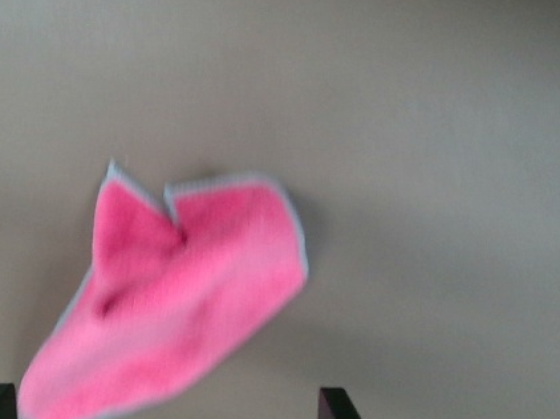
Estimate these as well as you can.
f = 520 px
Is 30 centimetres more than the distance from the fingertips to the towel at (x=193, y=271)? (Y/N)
Y
